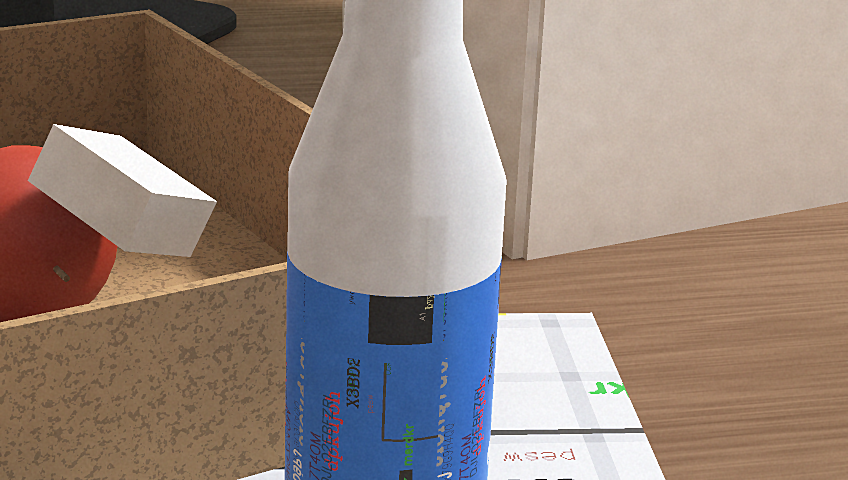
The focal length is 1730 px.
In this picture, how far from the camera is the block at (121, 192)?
61cm.
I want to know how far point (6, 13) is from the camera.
101cm.
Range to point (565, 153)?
76cm.
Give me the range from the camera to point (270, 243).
76cm.
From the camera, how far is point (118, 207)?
61cm.
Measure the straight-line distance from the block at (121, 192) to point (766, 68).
33cm.
